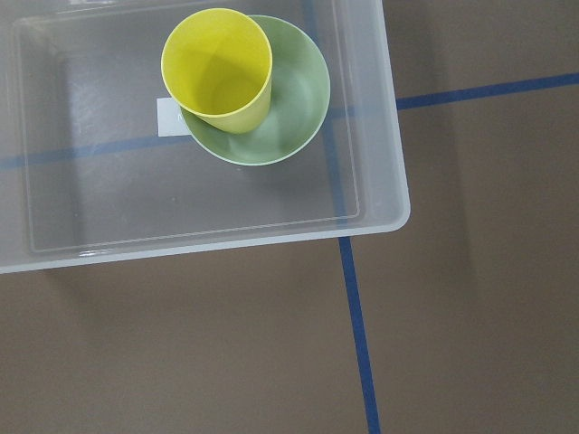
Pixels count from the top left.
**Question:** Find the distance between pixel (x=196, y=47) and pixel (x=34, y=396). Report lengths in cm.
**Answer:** 32.0 centimeters

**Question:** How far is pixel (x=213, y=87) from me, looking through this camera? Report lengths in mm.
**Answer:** 360 millimeters

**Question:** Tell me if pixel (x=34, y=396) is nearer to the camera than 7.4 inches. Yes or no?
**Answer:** no

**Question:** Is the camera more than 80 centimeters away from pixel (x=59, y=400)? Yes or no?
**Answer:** no

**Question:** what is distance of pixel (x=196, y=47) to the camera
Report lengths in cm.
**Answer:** 31.5 centimeters

